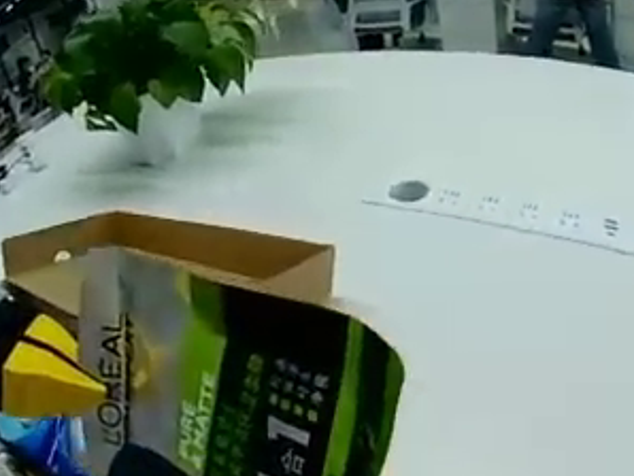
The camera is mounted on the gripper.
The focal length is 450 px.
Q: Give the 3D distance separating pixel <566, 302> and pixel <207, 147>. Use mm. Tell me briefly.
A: In the real scene, pixel <566, 302> and pixel <207, 147> are separated by 599 mm, point to point.
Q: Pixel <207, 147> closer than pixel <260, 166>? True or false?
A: false
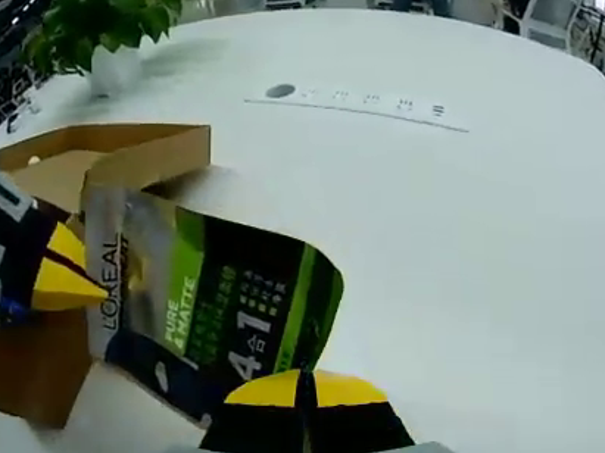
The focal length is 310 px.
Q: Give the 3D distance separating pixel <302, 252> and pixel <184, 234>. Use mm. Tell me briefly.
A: In the real scene, pixel <302, 252> and pixel <184, 234> are separated by 60 mm, point to point.
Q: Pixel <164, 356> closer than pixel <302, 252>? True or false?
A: false
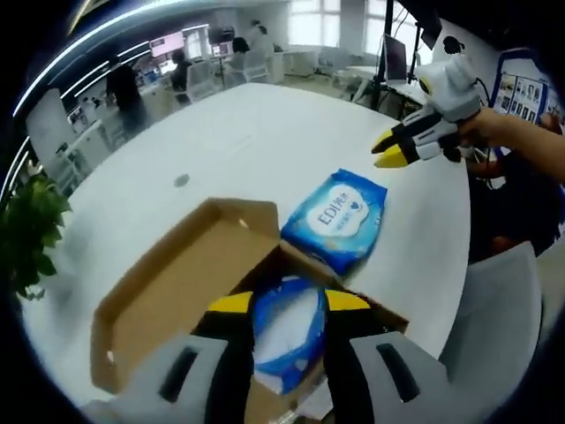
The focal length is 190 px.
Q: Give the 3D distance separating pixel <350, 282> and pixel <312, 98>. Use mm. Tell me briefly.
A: In the real scene, pixel <350, 282> and pixel <312, 98> are separated by 719 mm, point to point.
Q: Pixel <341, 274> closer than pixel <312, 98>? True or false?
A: true
